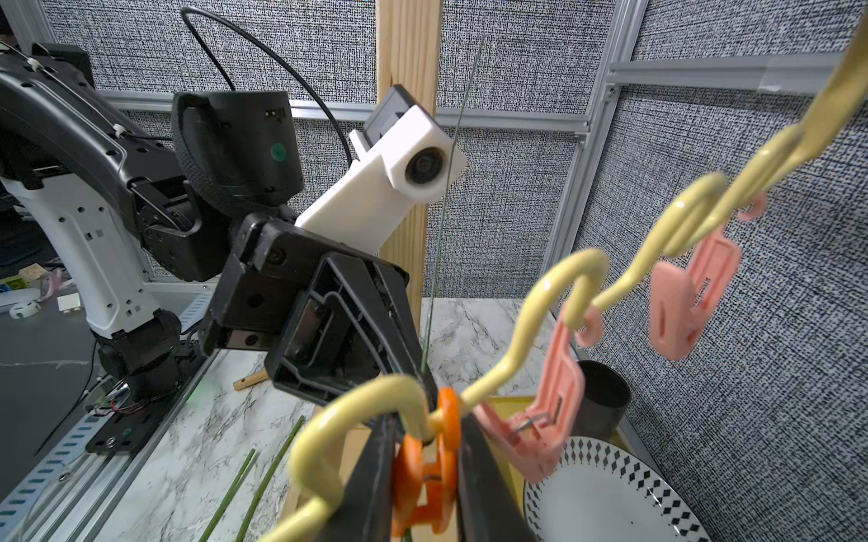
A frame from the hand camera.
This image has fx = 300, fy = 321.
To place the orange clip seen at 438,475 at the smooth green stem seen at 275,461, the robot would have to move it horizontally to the left in the image.
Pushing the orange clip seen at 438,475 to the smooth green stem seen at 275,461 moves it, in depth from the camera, farther
